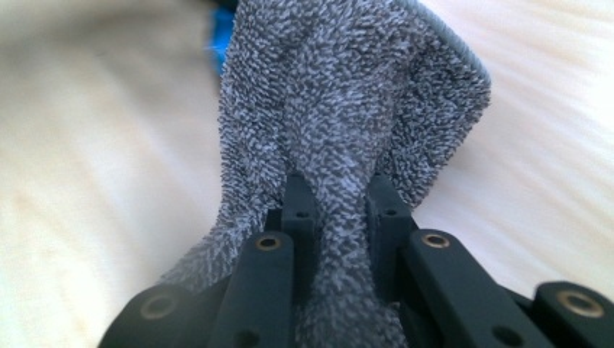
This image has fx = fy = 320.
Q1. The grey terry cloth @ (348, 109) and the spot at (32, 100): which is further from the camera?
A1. spot at (32, 100)

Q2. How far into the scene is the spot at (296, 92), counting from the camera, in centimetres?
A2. 9.6

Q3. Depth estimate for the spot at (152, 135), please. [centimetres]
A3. 16.9

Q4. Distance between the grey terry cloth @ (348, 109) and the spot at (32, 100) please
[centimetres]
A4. 20.8

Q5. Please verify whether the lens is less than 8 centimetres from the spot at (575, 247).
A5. no

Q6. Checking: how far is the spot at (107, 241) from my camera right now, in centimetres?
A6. 14.8

